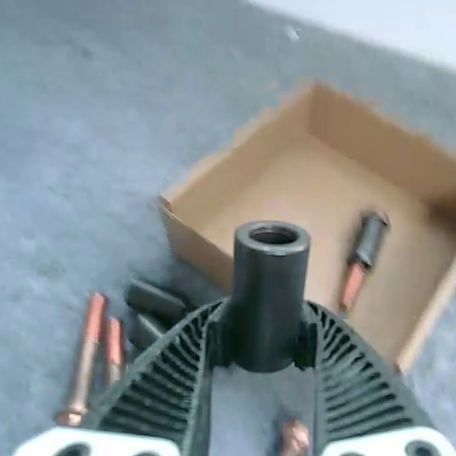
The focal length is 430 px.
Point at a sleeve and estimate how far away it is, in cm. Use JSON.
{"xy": [270, 286], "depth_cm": 10.5}
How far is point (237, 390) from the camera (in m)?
0.231
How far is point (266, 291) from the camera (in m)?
0.105
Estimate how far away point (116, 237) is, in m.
0.278
